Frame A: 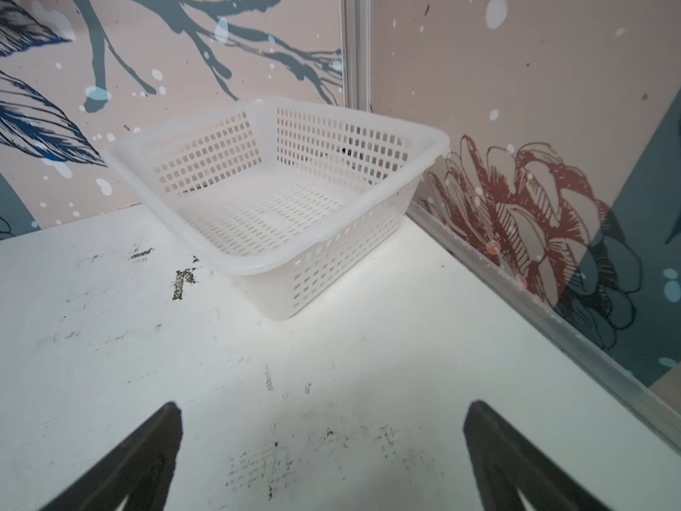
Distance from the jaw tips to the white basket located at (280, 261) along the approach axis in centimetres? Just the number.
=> 9
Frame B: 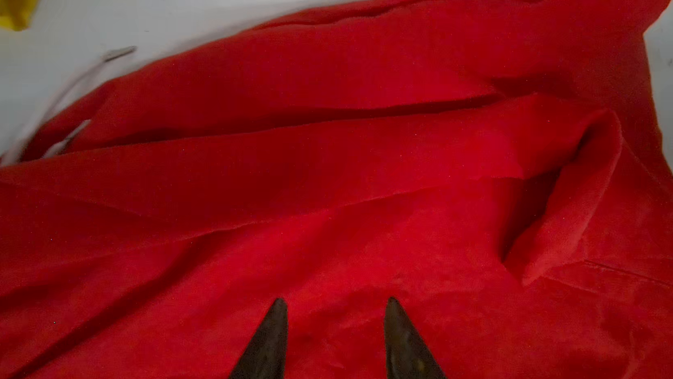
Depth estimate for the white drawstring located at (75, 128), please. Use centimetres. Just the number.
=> 15
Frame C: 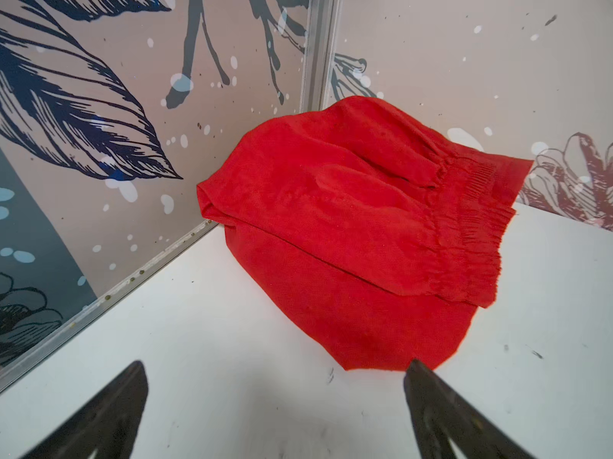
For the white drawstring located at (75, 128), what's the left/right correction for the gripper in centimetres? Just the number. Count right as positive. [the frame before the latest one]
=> -14
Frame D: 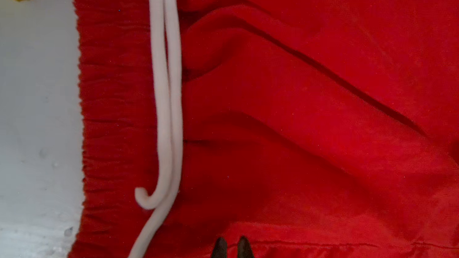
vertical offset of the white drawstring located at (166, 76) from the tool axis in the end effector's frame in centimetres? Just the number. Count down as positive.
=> -6
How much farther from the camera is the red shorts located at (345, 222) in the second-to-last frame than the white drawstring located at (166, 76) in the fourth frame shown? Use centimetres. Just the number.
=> 11
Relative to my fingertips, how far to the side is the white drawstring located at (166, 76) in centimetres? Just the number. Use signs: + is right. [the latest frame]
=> -3
